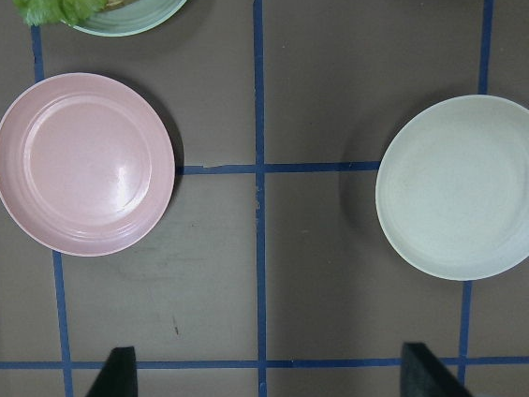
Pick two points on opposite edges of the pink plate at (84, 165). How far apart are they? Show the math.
Real size ≈ 20.3 cm
Opposite edges: (84, 73), (84, 257)
Size in pixels = 257 − 73 = 184 px
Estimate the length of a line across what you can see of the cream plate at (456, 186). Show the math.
Real size ≈ 19.8 cm
Opposite edges: (452, 98), (452, 280)
Size in pixels = 280 − 98 = 182 px
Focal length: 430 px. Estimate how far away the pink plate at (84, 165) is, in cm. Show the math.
Distance from the camera = focal length × real size / size in pixels = 430 × 20.3 / 184 = 47.4 cm
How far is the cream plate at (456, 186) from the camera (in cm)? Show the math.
Distance from the camera = focal length × real size / size in pixels = 430 × 19.8 / 182 = 46.8 cm
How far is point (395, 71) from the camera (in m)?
0.47
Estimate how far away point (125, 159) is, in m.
0.49
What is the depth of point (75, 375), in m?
0.54
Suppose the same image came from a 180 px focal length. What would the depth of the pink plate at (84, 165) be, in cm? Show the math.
Distance from the camera = focal length × real size / size in pixels = 180 × 20.3 / 184 = 19.9 cm
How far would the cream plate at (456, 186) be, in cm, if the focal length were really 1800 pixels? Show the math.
Distance from the camera = focal length × real size / size in pixels = 1800 × 19.8 / 182 = 195.8 cm
